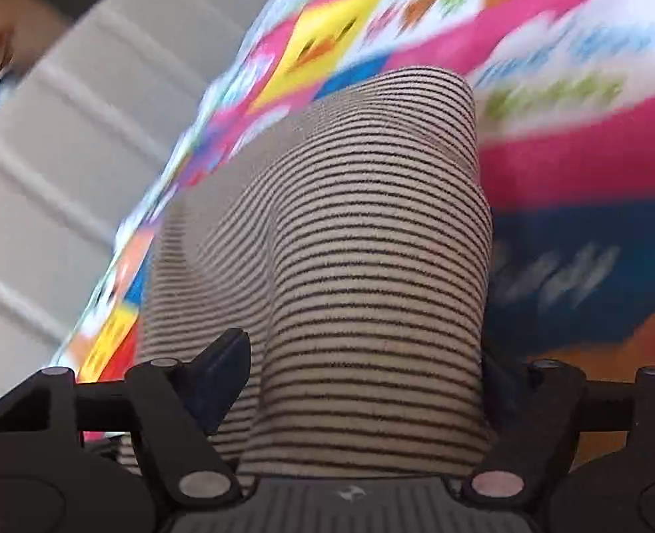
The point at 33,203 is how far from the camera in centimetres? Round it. In this image, the depth of the point at 33,203 is roughly 72 cm.
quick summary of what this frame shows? A black gripper is up against a bunched beige-grey fabric item with dark stripes, lying on a brightly coloured printed sheet, with a pale ridged surface at the upper left.
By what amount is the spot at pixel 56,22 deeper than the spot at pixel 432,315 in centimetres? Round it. The extra depth of the spot at pixel 56,22 over the spot at pixel 432,315 is 105 cm.
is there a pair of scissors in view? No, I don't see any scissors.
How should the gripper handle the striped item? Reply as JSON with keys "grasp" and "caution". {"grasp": "pinch a raised fold of the fabric between the jaws and lift slowly", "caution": "it's soft and can shift, so avoid also catching the colourful sheet underneath"}
